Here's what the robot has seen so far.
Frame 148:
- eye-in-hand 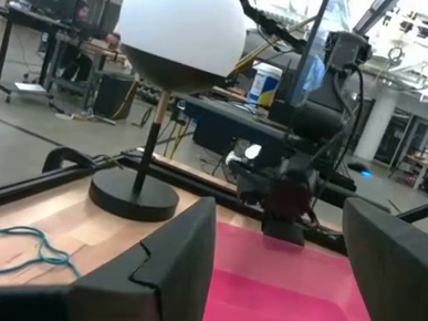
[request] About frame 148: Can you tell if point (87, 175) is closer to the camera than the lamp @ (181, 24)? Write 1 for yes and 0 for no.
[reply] 0
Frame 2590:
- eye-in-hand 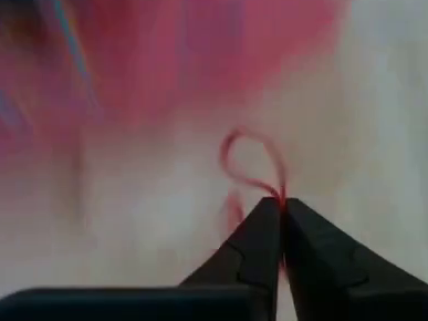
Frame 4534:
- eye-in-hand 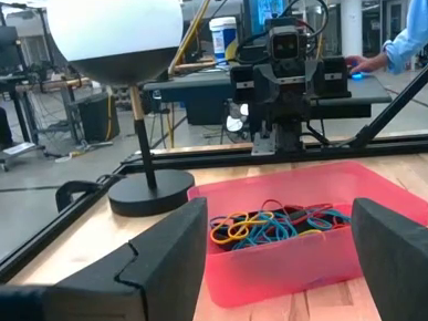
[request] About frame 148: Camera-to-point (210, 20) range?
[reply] approximately 552 millimetres
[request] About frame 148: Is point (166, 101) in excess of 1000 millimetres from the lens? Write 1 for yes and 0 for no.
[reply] 0
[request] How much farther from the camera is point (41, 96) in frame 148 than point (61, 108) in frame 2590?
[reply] 3842 millimetres
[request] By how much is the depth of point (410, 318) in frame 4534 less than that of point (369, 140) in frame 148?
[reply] 4598 millimetres
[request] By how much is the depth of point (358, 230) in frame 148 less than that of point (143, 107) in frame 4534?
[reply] 532 millimetres
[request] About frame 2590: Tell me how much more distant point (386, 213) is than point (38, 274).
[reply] approximately 38 millimetres
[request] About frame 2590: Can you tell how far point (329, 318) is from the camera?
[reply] approximately 63 millimetres
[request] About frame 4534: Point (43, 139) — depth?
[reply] approximately 4476 millimetres
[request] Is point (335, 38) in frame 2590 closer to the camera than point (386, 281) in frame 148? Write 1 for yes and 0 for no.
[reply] 0
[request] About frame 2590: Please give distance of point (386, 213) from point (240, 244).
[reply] approximately 135 millimetres
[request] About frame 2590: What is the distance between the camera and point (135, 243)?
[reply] approximately 151 millimetres
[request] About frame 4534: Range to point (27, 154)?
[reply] approximately 4039 millimetres
